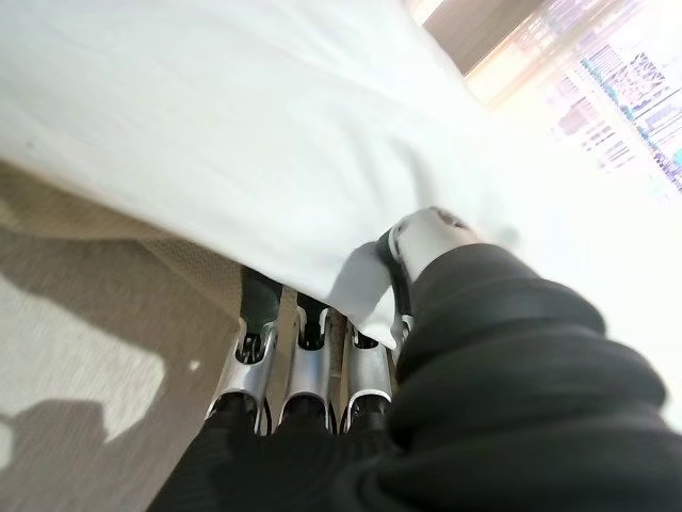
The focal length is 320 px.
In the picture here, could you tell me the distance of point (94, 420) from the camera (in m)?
0.16

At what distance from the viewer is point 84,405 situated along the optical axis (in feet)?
0.52

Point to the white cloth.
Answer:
(363,282)

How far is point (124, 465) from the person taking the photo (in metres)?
0.16

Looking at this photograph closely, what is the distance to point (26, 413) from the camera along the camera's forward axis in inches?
6.02

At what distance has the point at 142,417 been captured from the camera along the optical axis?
0.531 ft
